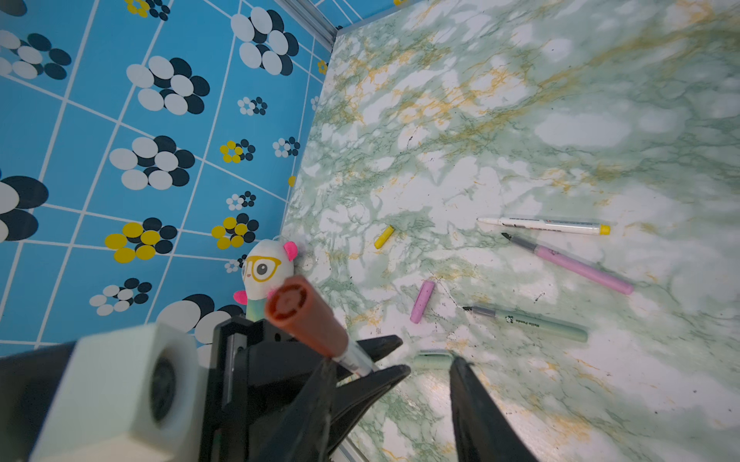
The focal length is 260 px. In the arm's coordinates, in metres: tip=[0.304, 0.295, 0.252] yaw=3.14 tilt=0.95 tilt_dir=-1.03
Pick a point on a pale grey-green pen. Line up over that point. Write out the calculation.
Pale grey-green pen: pixel (532, 324)
Spot straight below the gripper: (516, 335)
Gap right in the picture ≈ 0.018 m
Gap up in the picture ≈ 0.011 m
Picture right, in the arm's axes = (cos(yaw), sin(yaw)) = (cos(3.14), sin(3.14)) = (-1.000, 0.002)
Picture up, in the arm's axes = (-sin(yaw), cos(yaw)) = (-0.002, -1.000)
Move = gap right × picture right + gap up × picture up = 0.018 × (-1.000, 0.002) + 0.011 × (-0.002, -1.000) = (-0.018, -0.011) m
Goal = tip + move = (0.304, 0.295) + (-0.018, -0.011) = (0.286, 0.284) m
Length of the move = √((-0.018)² + (-0.011)²) = 0.021 m
Lined up already (within 0.02 m)? 0.021 ≥ 0.02, so no
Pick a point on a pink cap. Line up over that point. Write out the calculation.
Pink cap: pixel (422, 301)
Spot straight below the gripper: (516, 335)
Gap right in the picture ≈ -0.107 m
Gap up in the picture ≈ 0.035 m
Picture right, in the arm's axes = (cos(yaw), sin(yaw)) = (cos(3.14), sin(3.14)) = (-1.000, 0.002)
Picture up, in the arm's axes = (-sin(yaw), cos(yaw)) = (-0.002, -1.000)
Move = gap right × picture right + gap up × picture up = -0.107 × (-1.000, 0.002) + 0.035 × (-0.002, -1.000) = (0.107, -0.035) m
Goal = tip + move = (0.304, 0.295) + (0.107, -0.035) = (0.411, 0.260) m
Length of the move = √(0.107² + (-0.035)²) = 0.113 m
Lined up already (within 0.02 m)? 0.113 ≥ 0.02, so no
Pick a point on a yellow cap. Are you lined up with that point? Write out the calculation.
Yellow cap: pixel (384, 235)
Spot straight below the gripper: (516, 335)
Gap right in the picture ≈ -0.169 m
Gap up in the picture ≈ 0.130 m
Picture right, in the arm's axes = (cos(yaw), sin(yaw)) = (cos(3.14), sin(3.14)) = (-1.000, 0.002)
Picture up, in the arm's axes = (-sin(yaw), cos(yaw)) = (-0.002, -1.000)
Move = gap right × picture right + gap up × picture up = -0.169 × (-1.000, 0.002) + 0.130 × (-0.002, -1.000) = (0.169, -0.130) m
Goal = tip + move = (0.304, 0.295) + (0.169, -0.130) = (0.473, 0.165) m
Length of the move = √(0.169² + (-0.130)²) = 0.213 m
Lined up (within 0.02 m)? 0.213 ≥ 0.02, so no
